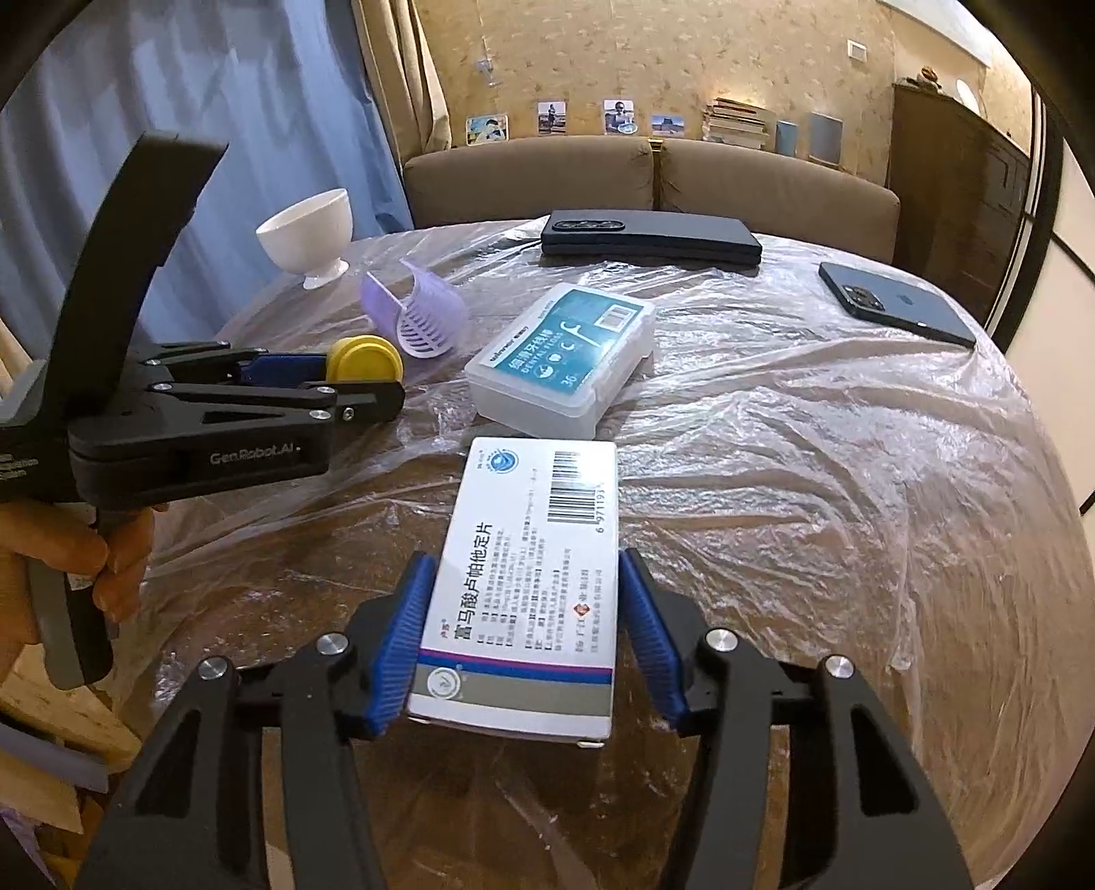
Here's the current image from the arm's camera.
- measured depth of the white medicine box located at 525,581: 4 in
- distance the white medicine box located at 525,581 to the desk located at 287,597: 4 in
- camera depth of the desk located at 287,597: 5 in
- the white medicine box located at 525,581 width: 2 in
